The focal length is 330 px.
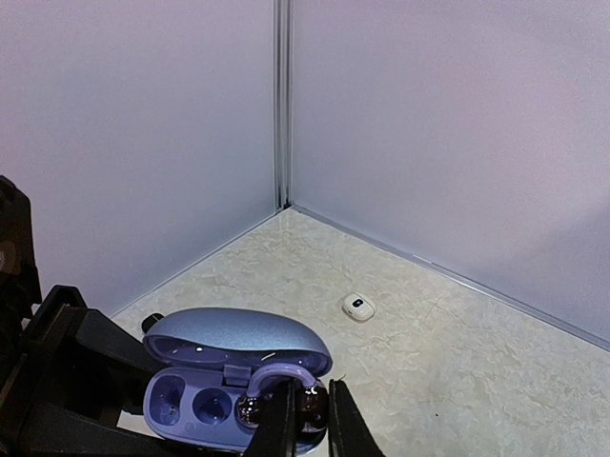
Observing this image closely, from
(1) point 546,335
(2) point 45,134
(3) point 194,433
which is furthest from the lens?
(1) point 546,335

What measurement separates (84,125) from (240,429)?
1.599 ft

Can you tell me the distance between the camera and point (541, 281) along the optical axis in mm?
508

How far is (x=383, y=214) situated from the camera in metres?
0.690

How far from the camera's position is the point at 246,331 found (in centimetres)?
9.3

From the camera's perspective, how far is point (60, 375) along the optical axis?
0.317 ft

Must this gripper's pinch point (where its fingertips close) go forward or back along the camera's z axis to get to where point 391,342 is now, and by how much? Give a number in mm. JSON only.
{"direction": "forward", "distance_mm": 391}

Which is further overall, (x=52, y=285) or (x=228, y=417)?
(x=52, y=285)

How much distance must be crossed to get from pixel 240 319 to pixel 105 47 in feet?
1.597

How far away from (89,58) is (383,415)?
2.136ft

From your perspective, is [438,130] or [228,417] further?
[438,130]

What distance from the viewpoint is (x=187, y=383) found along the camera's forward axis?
0.096 metres

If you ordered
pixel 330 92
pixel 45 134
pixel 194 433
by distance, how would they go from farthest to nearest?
pixel 330 92, pixel 45 134, pixel 194 433

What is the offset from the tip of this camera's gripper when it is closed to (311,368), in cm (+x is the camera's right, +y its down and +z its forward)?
(0.0, -0.8, 0.3)

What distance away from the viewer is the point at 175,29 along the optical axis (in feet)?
1.465

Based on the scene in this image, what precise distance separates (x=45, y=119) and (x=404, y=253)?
713mm

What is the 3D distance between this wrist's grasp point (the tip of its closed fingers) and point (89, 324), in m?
0.099

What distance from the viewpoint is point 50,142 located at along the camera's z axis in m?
0.356

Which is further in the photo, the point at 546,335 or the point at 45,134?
the point at 546,335

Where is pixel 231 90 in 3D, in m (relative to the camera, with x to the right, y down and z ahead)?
(-0.151, -0.274, 0.604)

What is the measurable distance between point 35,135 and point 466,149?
687 millimetres

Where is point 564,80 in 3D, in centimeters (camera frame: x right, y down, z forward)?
(39.7, -22.6, 35.3)

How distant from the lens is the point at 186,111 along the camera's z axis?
53.8cm

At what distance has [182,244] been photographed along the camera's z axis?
645mm

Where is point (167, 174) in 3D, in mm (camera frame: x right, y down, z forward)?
(-256, -97, 557)

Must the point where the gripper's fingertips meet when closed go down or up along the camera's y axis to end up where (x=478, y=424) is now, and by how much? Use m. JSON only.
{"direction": "down", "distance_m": 0.223}

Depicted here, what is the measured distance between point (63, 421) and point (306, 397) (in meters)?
0.088
